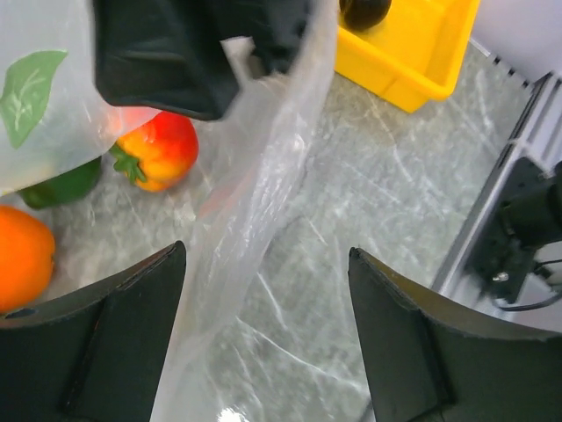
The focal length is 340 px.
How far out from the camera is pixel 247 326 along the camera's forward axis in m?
0.314

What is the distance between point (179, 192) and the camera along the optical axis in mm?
335

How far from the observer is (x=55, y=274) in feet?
0.946

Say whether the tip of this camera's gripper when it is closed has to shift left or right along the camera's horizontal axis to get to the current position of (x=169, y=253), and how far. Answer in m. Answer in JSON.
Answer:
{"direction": "left", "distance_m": 0.037}

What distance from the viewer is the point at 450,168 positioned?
43.1 cm

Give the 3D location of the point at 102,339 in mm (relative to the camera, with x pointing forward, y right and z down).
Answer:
(82, -43, 31)

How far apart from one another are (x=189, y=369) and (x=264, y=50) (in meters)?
0.268

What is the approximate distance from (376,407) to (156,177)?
241 mm

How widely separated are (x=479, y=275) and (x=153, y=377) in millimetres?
379

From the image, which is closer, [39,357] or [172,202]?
[39,357]

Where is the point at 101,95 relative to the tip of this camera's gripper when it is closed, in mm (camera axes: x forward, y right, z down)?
(8, -76, -72)

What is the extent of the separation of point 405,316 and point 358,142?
347 millimetres

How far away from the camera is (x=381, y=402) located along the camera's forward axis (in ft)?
0.336

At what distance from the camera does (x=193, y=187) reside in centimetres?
34.1

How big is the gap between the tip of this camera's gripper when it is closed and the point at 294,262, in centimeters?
19.8

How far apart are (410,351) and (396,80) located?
378mm

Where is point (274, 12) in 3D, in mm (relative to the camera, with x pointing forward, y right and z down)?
(105, -2, -62)

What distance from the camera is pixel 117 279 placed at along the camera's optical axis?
104 millimetres

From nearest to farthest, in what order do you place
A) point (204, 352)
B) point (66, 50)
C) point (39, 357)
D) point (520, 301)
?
point (39, 357) < point (66, 50) < point (204, 352) < point (520, 301)

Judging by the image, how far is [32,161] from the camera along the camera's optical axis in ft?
0.643

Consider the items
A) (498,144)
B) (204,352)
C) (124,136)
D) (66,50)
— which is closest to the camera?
(66,50)

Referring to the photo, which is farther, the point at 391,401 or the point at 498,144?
the point at 498,144

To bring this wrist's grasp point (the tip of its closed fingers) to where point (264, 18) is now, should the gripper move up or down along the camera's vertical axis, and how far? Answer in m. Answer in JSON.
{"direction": "up", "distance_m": 0.078}

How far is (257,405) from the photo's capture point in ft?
0.975

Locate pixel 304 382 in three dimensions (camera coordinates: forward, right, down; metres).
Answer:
(0.312, 0.022, 0.155)

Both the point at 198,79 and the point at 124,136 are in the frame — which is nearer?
the point at 198,79

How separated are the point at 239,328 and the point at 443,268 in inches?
9.29
